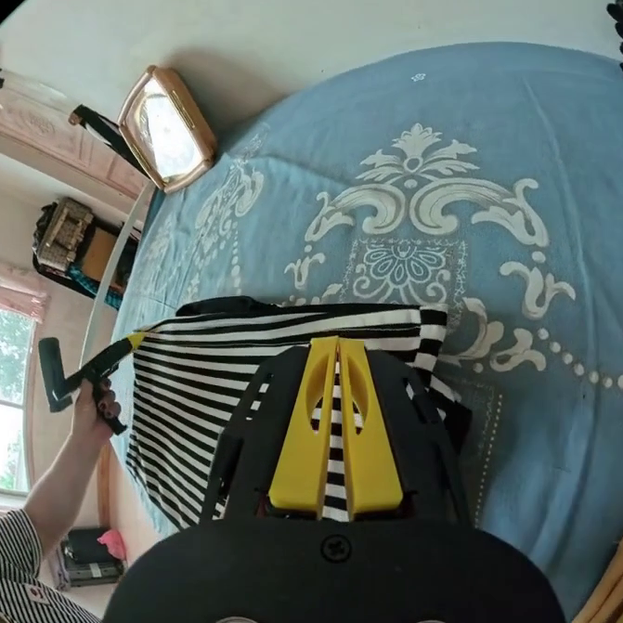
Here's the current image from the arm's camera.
From the viewpoint of this shot, is pixel 559,229 under 10 centimetres away?
no
i need the depth for pixel 349,308
(in centimeters) Round it.
around 24 centimetres
How far does pixel 266,313 lie from the point of view of this shot (centimeters)? Round it.
around 31 centimetres
What's the depth to pixel 405,277 (centimeters)? Round it.
around 24 centimetres
